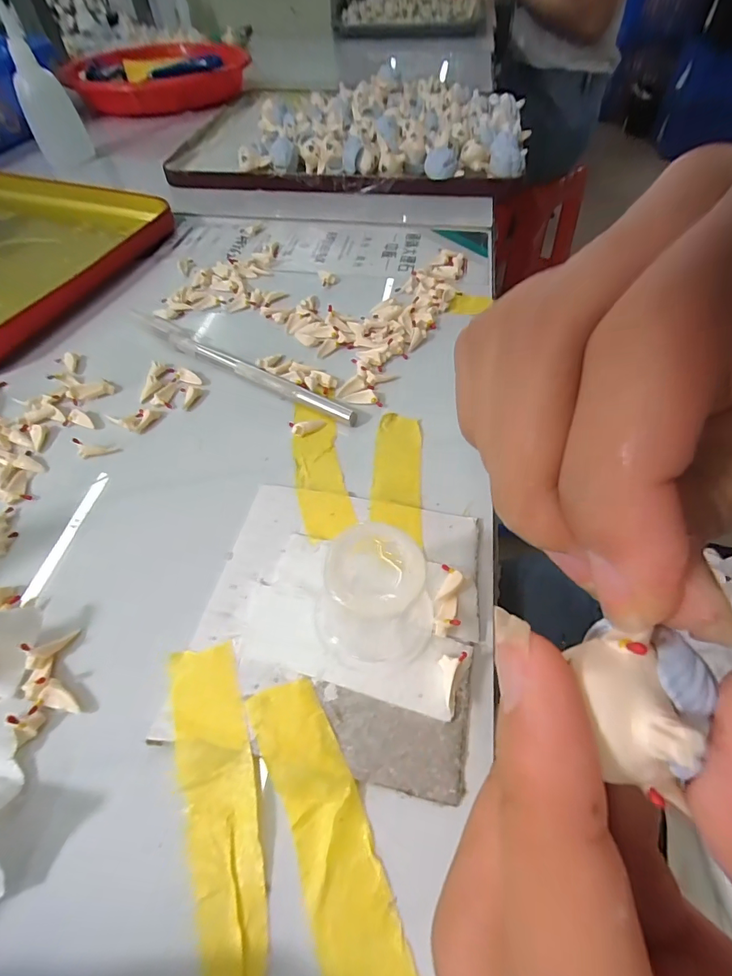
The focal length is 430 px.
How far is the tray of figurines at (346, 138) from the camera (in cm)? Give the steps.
Edges: (168, 159), (525, 168)
Actual span ≈ 33.4 cm
Span in pixels = √((525 - 168)² + (168 - 159)²) = 357 px
Distance = focal length × actual span / span in pixels = 430 × 33.4 / 357 = 40.2 cm
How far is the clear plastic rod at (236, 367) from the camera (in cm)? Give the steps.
Edges: (135, 316), (357, 423)
Actual span ≈ 12.6 cm
Span in pixels = √((357 - 135)² + (423 - 316)²) = 246 px
Distance = focal length × actual span / span in pixels = 430 × 12.6 / 246 = 22.0 cm
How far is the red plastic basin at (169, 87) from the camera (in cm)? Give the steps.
Edges: (60, 82), (250, 63)
Actual span ≈ 23.6 cm
Span in pixels = √((250 - 60)² + (82 - 63)²) = 191 px
Distance = focal length × actual span / span in pixels = 430 × 23.6 / 191 = 53.1 cm
